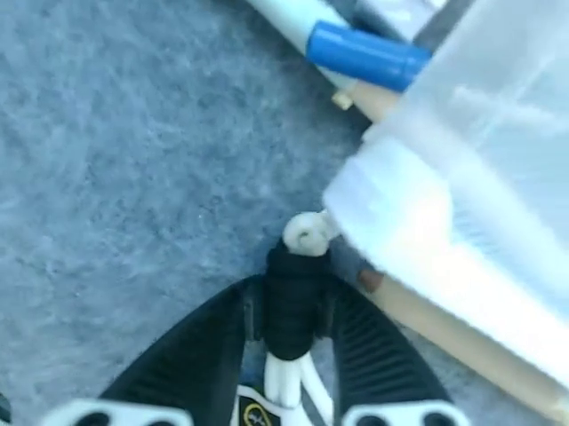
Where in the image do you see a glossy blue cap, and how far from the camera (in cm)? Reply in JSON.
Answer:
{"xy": [369, 55], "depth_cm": 8.3}

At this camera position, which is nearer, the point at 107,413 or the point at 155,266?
the point at 107,413

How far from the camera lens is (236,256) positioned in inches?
4.56

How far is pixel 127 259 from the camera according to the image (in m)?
0.118

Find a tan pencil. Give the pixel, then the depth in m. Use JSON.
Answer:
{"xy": [453, 333], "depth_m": 0.113}

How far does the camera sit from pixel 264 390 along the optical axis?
127 millimetres

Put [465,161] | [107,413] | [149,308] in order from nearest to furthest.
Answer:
[107,413], [465,161], [149,308]

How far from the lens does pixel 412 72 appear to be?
8.3 centimetres

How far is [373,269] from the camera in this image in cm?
11.4

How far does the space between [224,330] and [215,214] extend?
0.032 metres

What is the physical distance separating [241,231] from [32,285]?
0.067 m

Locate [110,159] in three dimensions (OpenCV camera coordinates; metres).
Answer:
(-0.051, -0.015, 0.111)

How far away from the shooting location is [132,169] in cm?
11.1

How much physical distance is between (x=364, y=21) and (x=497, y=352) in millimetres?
94

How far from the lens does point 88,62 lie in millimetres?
104

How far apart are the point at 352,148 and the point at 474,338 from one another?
63mm

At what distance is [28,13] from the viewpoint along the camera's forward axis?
0.102 meters

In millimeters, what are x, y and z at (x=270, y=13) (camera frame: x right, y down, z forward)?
(-6, -46, 92)

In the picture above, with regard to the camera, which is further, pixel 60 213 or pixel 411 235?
pixel 60 213
